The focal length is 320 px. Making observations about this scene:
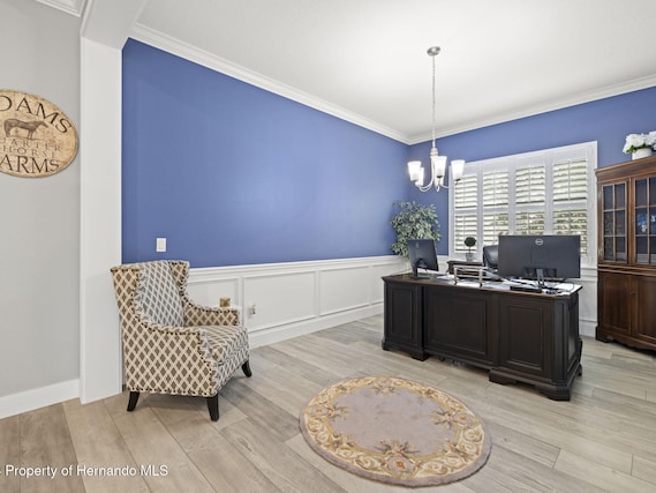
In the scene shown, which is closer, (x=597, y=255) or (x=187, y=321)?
(x=187, y=321)

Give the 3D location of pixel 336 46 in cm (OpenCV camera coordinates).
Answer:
(8, -196, 319)

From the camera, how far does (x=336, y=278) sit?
474 cm

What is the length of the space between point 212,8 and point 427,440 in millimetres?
3586

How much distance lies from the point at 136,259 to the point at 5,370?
1.12 m

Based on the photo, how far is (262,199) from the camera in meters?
3.82

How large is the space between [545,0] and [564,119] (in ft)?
7.99

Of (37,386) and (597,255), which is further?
(597,255)

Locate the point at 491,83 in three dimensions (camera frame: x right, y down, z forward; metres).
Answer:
(1.99, -1.98, 3.94)

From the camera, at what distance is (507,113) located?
488 cm

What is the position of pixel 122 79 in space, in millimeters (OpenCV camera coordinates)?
(-1784, -1453, 2811)

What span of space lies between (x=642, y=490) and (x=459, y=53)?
3.60 m

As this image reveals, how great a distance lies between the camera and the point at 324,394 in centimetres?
263

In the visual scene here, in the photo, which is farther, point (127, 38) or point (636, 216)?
point (636, 216)

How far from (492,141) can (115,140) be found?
504 cm

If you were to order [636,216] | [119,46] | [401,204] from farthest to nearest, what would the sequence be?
[401,204] → [636,216] → [119,46]

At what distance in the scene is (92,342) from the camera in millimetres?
2538

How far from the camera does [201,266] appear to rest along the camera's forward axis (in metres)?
3.32

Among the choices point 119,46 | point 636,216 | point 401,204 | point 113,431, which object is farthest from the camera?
point 401,204

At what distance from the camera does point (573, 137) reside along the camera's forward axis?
437 cm

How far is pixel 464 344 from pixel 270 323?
2.16 m

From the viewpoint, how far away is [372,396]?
2.59m

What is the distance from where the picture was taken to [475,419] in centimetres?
227
